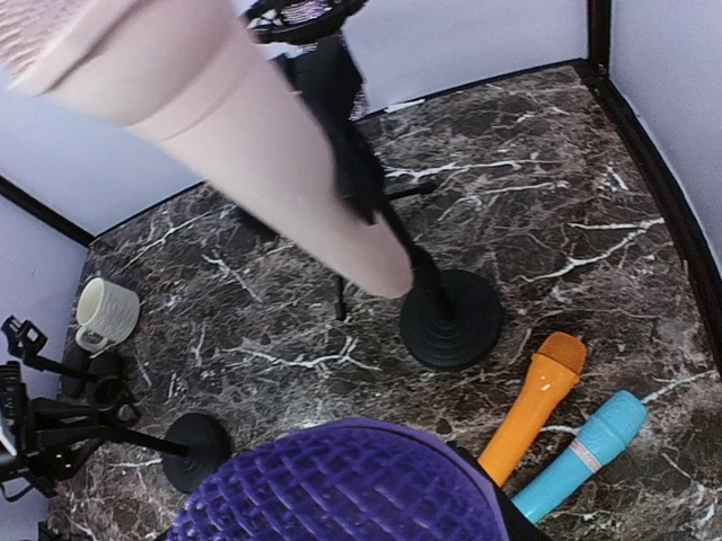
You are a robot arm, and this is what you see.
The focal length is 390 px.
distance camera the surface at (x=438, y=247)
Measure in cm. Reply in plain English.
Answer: The range from the camera to the surface at (x=438, y=247) is 43.8 centimeters.
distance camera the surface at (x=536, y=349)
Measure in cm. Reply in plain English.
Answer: The range from the camera to the surface at (x=536, y=349) is 34.5 centimeters.
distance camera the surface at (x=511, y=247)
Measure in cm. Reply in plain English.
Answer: The range from the camera to the surface at (x=511, y=247) is 40.1 centimeters.
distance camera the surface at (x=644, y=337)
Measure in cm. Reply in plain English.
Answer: The range from the camera to the surface at (x=644, y=337) is 30.0 centimeters.
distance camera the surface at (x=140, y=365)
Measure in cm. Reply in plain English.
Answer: The range from the camera to the surface at (x=140, y=365) is 56.6 centimeters.
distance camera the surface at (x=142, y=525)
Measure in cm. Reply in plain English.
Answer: The range from the camera to the surface at (x=142, y=525) is 43.2 centimeters.
